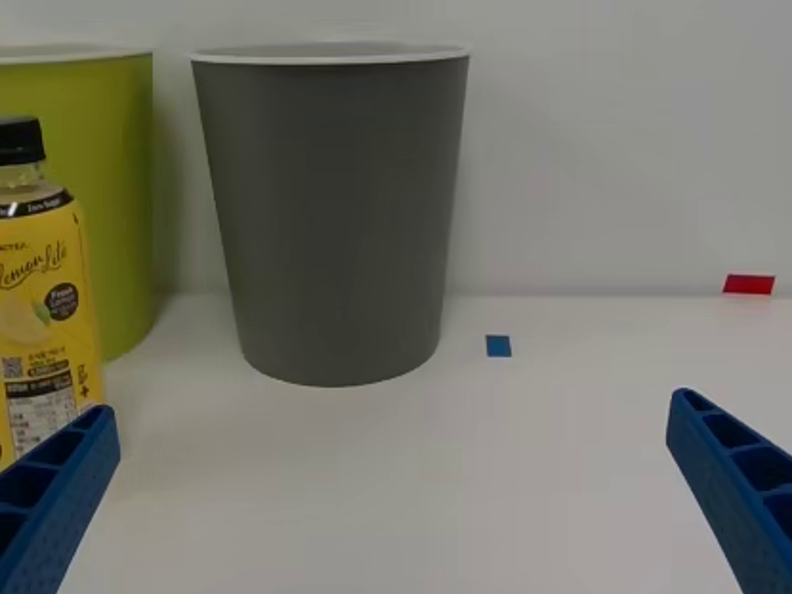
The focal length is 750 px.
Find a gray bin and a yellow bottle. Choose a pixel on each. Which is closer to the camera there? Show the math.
Gray bin: at (334, 203), depth ≈ 48.4 cm
Yellow bottle: at (20, 253), depth ≈ 36.0 cm
Depths: 36.0 < 48.4
Closer: yellow bottle
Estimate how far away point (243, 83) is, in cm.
46.2
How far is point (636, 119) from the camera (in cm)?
65.1
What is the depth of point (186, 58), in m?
0.643
